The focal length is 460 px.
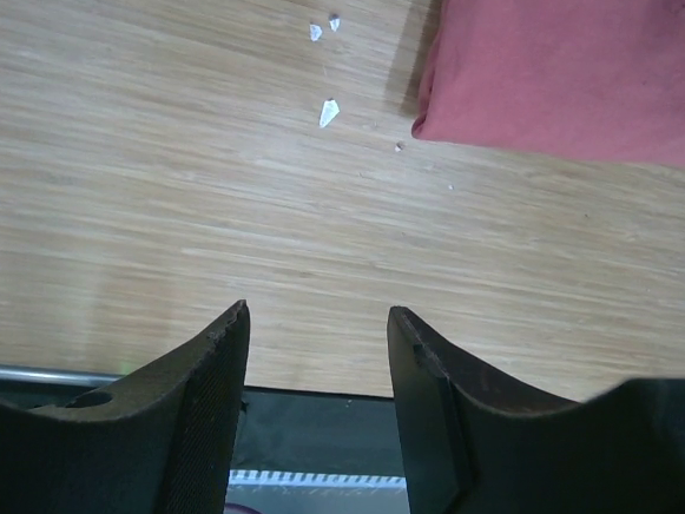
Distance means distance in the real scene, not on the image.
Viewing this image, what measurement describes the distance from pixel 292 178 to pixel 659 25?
210mm

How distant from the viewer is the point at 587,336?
1.287ft

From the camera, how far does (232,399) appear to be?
4.52 inches

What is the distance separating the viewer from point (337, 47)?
0.772 ft

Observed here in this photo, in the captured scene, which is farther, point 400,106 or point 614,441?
point 400,106

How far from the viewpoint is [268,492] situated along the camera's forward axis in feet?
1.45

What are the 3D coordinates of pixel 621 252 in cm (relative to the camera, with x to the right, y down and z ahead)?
(20.7, -0.3, 34.4)

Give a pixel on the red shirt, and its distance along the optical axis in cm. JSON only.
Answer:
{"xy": [544, 83], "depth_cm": 24.0}

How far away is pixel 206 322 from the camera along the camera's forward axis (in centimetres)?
32.1

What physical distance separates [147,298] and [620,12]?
0.32 metres

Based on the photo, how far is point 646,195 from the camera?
1.043 feet

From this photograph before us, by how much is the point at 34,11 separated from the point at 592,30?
26.9 cm

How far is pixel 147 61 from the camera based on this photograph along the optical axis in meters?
0.23

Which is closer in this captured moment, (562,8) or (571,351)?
(562,8)

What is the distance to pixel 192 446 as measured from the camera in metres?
0.08

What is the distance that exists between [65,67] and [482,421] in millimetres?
249

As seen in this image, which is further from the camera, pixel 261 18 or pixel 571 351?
pixel 571 351

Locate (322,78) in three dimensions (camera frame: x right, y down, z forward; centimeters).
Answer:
(-1.1, -9.4, 24.3)
